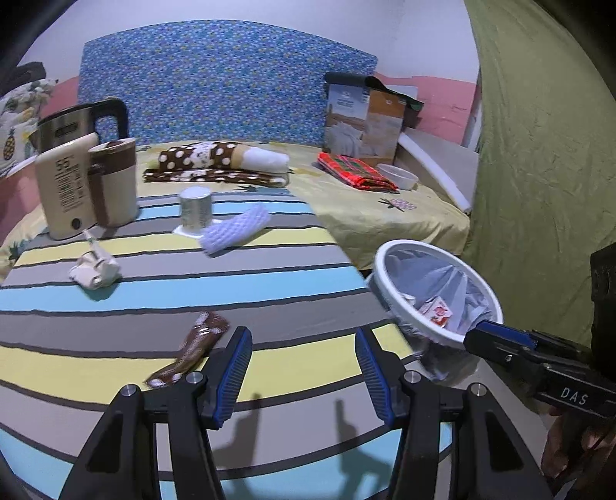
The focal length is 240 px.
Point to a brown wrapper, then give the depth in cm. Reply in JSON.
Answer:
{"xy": [193, 350], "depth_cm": 17.1}

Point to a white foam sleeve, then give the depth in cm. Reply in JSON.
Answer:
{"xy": [235, 229], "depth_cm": 29.8}

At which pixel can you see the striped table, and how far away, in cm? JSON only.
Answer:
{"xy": [270, 277], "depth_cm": 27.4}

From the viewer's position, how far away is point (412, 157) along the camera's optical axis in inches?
46.78

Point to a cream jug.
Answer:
(87, 189)

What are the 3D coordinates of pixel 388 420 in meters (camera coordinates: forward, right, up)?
(0.060, 0.026, -0.047)

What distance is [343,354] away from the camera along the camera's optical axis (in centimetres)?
20.7

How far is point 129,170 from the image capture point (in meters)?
0.270

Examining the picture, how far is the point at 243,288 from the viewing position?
252 millimetres

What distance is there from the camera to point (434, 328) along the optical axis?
0.242 m

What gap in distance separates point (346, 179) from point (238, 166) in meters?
0.430

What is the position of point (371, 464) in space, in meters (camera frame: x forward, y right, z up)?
(0.125, 0.048, -0.143)

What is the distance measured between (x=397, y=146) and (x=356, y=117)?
0.363m

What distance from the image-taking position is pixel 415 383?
7.0cm

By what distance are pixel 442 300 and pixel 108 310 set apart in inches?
21.11

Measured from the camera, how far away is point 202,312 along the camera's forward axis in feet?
0.704

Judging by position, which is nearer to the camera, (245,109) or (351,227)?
(351,227)

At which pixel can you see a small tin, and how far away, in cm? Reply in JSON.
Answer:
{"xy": [195, 208], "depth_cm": 28.9}

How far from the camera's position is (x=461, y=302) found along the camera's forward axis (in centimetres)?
38.9

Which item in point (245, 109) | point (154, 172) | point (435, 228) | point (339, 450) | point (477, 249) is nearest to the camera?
point (339, 450)

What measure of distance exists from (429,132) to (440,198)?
46.0 cm

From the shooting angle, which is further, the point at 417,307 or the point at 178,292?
the point at 417,307
